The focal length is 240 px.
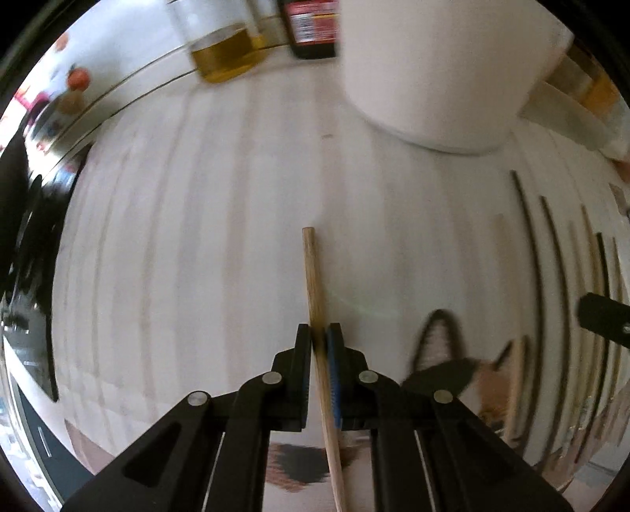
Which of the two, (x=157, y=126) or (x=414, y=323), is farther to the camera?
(x=157, y=126)

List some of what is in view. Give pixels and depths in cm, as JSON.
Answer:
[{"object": "striped pale mat", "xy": [196, 236], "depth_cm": 15.2}, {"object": "light wooden chopstick", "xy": [312, 275], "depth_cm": 13.3}]

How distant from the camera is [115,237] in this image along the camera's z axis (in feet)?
0.54

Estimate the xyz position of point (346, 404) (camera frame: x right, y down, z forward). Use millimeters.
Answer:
(9, 43, 69)

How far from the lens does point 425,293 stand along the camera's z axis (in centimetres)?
12.8

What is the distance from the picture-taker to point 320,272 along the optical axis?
0.451 feet

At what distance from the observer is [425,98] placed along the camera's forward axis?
0.353 feet

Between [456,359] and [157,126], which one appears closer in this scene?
[456,359]

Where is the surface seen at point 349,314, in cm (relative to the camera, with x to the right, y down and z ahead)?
(1.7, 2.4, 13.1)

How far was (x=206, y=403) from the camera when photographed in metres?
0.06

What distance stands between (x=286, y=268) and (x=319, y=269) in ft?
0.06

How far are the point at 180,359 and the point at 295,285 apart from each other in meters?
0.09

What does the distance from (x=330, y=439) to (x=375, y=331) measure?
0.219ft

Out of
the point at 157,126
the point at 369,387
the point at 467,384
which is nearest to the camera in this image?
the point at 369,387

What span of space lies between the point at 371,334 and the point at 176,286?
130 millimetres

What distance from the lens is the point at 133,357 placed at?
0.456 ft

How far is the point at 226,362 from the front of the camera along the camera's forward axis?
0.432 ft

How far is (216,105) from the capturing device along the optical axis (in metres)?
0.19
